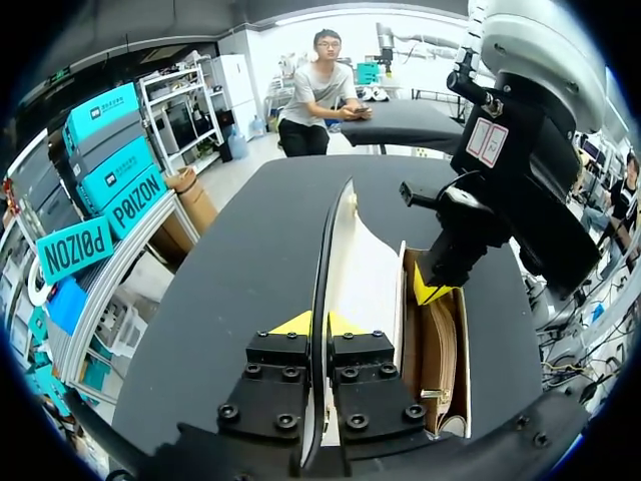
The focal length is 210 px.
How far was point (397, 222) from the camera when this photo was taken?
0.404 metres

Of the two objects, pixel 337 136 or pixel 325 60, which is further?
pixel 337 136

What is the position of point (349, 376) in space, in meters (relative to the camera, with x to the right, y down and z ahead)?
(0.011, 0.051, 0.066)

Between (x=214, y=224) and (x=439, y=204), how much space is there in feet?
1.688

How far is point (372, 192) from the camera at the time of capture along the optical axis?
1.614ft

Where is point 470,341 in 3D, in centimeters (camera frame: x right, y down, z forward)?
(20.7, 14.1, 21.3)

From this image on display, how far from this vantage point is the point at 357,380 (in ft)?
0.217

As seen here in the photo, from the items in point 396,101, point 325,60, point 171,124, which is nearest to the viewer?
point 325,60

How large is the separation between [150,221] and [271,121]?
4409mm

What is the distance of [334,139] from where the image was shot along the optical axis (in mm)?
3126

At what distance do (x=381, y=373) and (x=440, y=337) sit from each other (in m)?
0.160

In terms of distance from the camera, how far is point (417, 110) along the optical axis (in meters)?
1.201

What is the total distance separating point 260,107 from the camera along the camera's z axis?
160.22 inches

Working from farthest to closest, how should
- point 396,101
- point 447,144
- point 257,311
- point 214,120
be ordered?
1. point 214,120
2. point 396,101
3. point 447,144
4. point 257,311

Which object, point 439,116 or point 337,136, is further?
point 337,136

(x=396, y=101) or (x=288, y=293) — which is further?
(x=396, y=101)

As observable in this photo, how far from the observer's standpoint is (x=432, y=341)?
183 mm

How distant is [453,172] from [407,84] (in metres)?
4.306

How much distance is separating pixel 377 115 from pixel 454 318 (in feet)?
4.149

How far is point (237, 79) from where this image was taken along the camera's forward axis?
321.1cm

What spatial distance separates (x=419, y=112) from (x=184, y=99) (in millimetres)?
3399

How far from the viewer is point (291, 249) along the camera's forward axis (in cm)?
39.4

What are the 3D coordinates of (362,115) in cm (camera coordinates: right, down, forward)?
(23.2, -68.0, 101.8)
